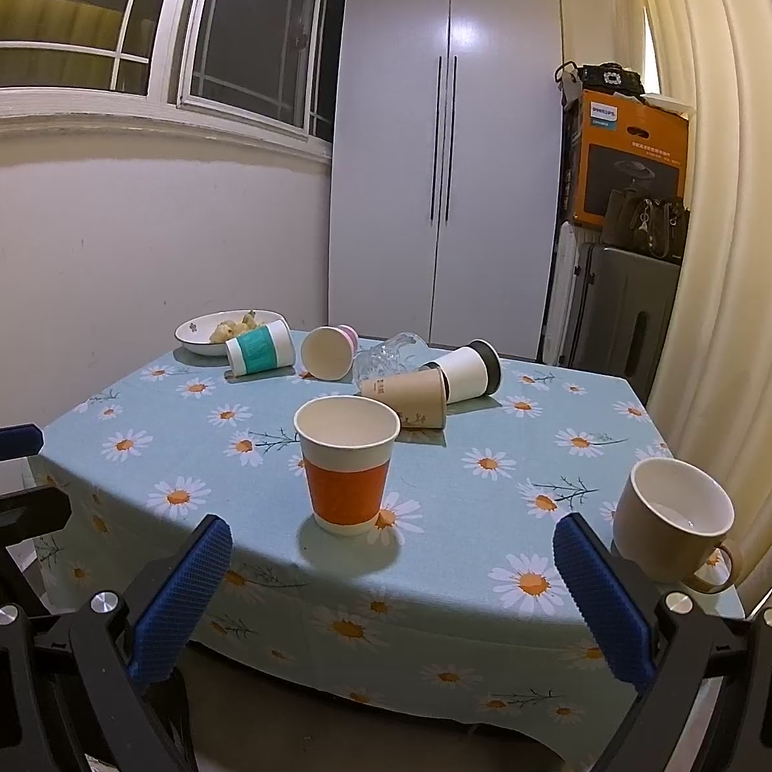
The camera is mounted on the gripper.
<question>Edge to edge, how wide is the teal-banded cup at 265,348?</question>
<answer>It measures about 2.4 in.</answer>
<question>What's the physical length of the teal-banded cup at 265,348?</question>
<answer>Approximately 3.7 in.</answer>
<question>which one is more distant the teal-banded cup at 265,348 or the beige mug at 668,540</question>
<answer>The teal-banded cup lies farther out.</answer>
